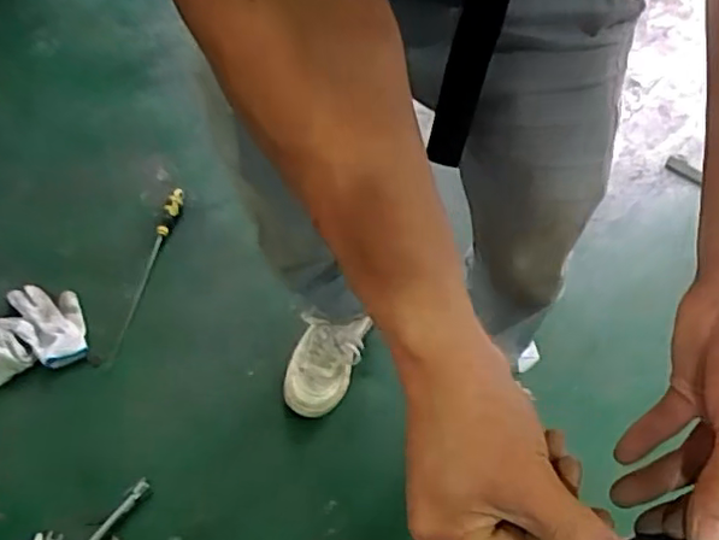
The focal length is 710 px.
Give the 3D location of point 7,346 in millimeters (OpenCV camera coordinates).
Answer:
(-596, 138, 1246)

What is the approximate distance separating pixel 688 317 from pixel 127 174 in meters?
1.390

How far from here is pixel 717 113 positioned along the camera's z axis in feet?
1.112

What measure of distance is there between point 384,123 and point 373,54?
0.034m

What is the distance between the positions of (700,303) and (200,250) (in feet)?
3.818

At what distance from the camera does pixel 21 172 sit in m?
1.456

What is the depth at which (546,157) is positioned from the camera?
663 mm

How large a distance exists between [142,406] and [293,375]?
256 millimetres

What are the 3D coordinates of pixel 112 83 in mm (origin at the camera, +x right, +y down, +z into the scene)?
(-528, -390, 1654)

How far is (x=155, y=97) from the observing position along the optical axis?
64.19 inches

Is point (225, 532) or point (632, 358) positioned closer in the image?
point (225, 532)

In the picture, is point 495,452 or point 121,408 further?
point 121,408

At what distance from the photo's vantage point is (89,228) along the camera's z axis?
4.768 ft

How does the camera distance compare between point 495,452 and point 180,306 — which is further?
point 180,306

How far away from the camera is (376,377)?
119.0 cm

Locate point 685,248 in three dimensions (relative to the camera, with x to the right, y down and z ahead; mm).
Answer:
(672, -40, 1427)

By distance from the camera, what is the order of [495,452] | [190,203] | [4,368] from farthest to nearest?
[190,203], [4,368], [495,452]

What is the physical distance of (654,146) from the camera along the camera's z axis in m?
1.515

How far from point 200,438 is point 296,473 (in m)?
0.170

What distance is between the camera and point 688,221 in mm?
1458

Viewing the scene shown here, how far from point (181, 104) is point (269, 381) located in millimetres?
630

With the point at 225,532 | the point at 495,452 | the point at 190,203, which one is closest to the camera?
the point at 495,452

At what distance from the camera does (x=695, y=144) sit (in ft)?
4.998
